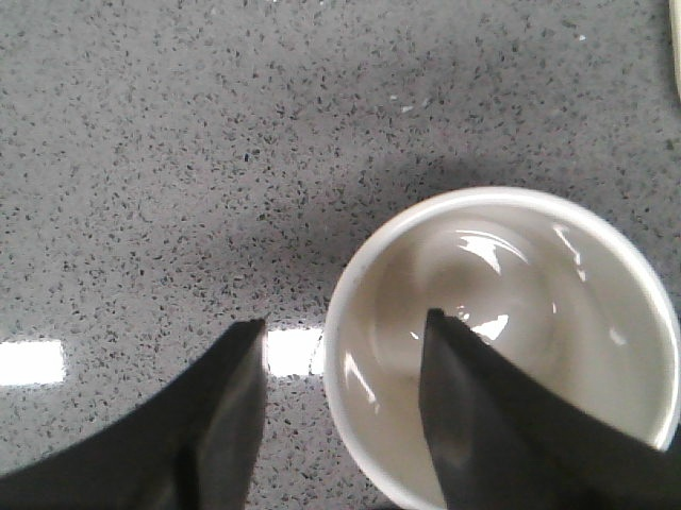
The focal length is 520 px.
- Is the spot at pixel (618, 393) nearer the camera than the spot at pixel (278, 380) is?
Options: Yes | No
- Yes
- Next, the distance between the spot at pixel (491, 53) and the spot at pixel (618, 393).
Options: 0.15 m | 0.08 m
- 0.15 m
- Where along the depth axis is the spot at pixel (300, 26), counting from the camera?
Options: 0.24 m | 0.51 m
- 0.24 m
